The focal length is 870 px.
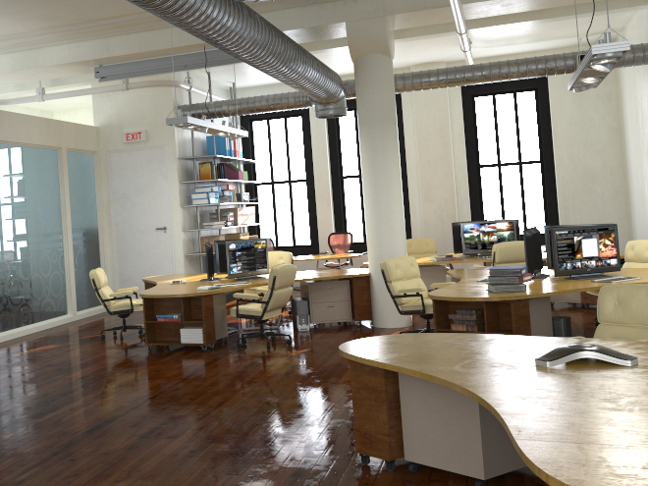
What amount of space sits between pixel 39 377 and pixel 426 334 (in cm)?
483

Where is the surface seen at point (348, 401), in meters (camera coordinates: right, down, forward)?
(0.18, 1.35, 7.80)

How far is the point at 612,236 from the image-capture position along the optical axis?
1023 cm

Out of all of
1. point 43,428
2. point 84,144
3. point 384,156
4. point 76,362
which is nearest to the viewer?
point 43,428

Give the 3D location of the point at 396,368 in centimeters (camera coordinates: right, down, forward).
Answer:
(39, 72, 525)

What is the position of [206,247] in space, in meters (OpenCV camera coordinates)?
(-1.61, 0.08, 12.11)

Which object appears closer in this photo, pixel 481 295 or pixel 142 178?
pixel 481 295

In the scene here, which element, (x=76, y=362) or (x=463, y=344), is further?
(x=76, y=362)

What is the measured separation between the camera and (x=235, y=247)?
12134 millimetres

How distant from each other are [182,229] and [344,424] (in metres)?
9.45

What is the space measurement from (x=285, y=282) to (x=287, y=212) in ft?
47.5

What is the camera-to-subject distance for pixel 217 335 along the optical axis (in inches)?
443

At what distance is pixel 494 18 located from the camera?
14.2m

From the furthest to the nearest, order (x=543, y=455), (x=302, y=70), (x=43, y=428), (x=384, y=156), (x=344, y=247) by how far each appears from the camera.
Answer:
(x=344, y=247) > (x=384, y=156) > (x=302, y=70) > (x=43, y=428) > (x=543, y=455)

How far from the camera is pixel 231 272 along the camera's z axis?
12.1 meters

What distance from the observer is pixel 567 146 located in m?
18.2

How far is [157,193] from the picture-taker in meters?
15.9

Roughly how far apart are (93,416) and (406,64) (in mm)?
12463

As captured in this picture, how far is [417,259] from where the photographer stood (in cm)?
1474

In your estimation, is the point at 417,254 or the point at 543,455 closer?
the point at 543,455

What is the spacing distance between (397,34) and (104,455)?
9.98 meters

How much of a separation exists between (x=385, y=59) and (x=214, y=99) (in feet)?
22.6

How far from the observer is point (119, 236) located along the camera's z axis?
16.1m
